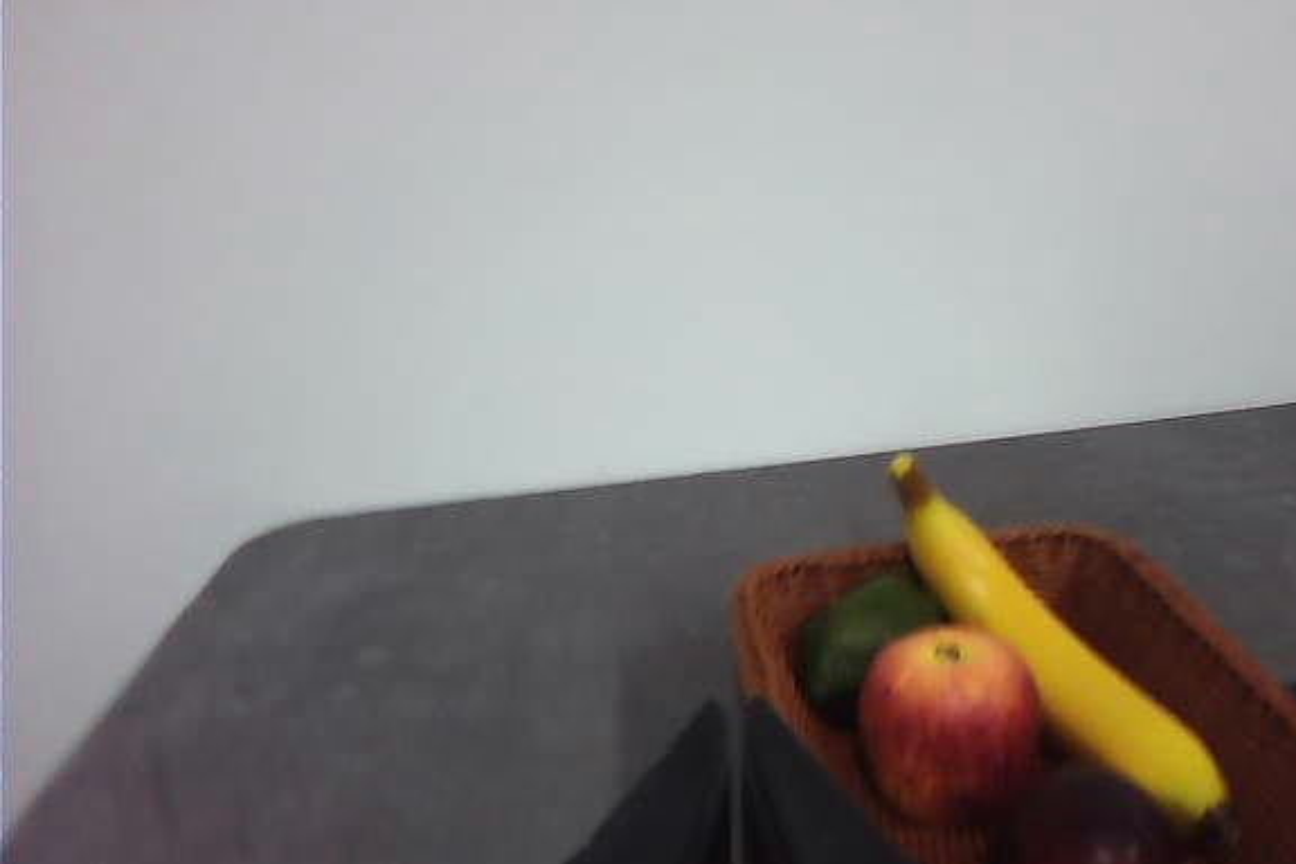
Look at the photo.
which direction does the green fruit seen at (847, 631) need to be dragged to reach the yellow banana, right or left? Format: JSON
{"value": "right"}

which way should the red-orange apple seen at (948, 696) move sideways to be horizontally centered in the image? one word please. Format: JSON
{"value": "left"}

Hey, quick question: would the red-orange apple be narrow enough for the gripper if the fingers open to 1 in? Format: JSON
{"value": false}

